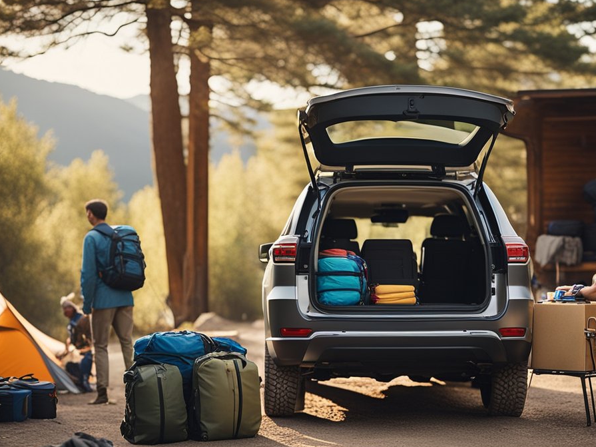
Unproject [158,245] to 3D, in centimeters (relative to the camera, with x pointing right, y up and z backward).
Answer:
(-397, -63, -2531)

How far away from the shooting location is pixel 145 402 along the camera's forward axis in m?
5.72

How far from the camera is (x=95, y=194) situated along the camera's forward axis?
108ft

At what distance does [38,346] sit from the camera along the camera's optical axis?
9057 mm

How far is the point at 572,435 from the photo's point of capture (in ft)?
19.5

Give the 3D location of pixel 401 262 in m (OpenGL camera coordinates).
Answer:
(0.81, -0.31, -6.91)

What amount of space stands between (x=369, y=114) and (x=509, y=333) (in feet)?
5.81

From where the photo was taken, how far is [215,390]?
583 centimetres

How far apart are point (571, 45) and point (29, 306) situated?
1294 cm

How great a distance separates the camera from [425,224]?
23.2 meters

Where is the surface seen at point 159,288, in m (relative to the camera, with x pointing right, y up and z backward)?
(-3.82, -1.80, -24.58)

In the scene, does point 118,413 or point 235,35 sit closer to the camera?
point 118,413

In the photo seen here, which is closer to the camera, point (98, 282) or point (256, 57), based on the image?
point (98, 282)

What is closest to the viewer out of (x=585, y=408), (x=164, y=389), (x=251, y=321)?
(x=164, y=389)

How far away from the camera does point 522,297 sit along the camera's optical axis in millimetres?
6023

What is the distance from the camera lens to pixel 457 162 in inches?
265

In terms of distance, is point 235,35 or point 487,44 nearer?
point 235,35

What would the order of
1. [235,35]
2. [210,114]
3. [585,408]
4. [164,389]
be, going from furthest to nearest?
[210,114] > [235,35] > [585,408] > [164,389]

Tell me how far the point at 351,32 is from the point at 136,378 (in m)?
15.9

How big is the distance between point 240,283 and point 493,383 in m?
20.5

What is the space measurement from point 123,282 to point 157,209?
19.2 metres

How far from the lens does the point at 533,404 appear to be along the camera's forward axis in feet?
24.8

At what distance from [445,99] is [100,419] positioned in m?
3.69
